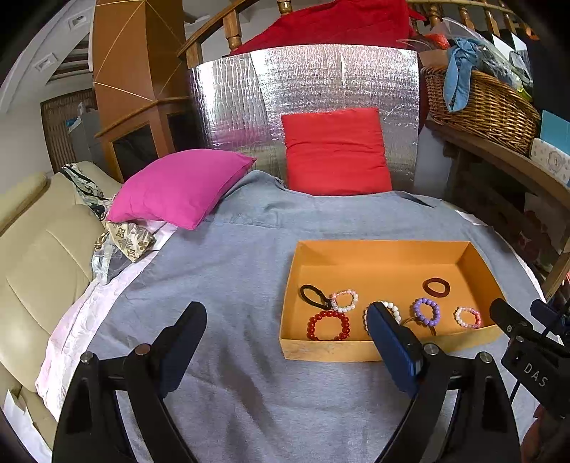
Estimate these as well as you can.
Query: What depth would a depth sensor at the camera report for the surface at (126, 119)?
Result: 25.2 inches
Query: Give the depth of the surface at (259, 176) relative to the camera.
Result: 25.3 inches
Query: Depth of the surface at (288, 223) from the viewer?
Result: 22.3 inches
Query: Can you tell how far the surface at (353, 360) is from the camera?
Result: 10.1 inches
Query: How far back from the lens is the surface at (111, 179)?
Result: 29.9 inches
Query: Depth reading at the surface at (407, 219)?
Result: 20.8 inches
